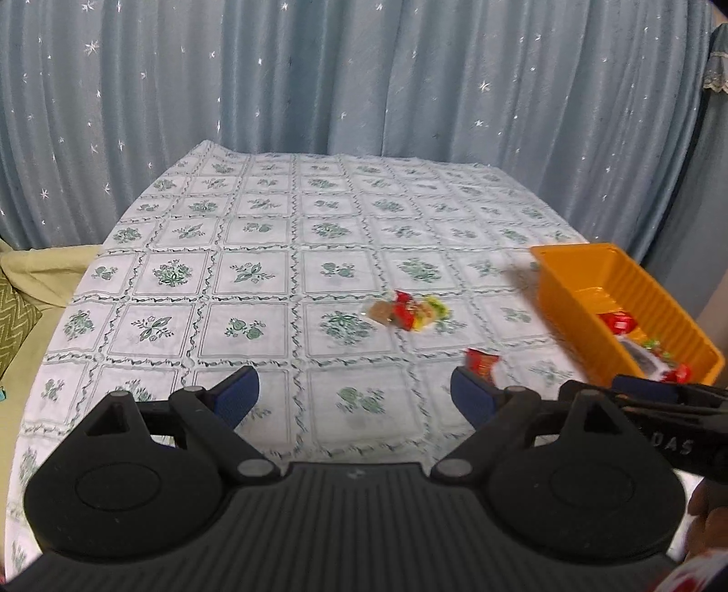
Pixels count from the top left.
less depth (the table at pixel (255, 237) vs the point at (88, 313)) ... The point at (88, 313)
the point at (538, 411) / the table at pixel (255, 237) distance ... 413 mm
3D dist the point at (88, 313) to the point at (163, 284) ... 103 mm
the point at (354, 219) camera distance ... 504 mm
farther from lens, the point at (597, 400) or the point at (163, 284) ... The point at (163, 284)
